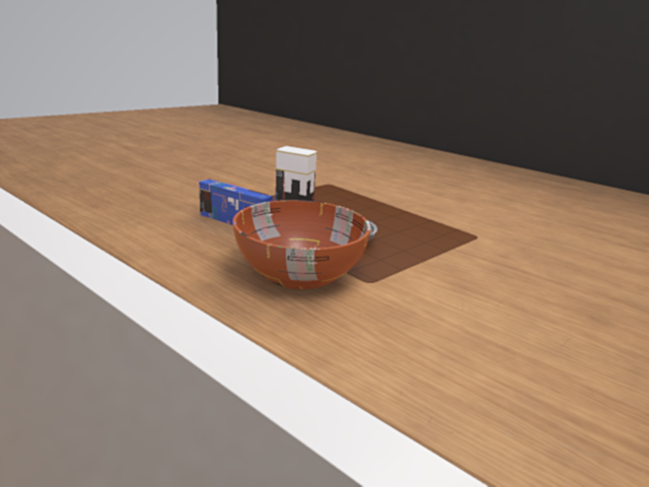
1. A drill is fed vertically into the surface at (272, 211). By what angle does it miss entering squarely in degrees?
81
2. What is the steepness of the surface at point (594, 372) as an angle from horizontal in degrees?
0
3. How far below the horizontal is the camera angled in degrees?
23
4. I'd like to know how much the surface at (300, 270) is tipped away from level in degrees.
67
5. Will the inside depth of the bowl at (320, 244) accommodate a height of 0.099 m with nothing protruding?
No
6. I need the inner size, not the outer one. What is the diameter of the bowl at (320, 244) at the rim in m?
0.176
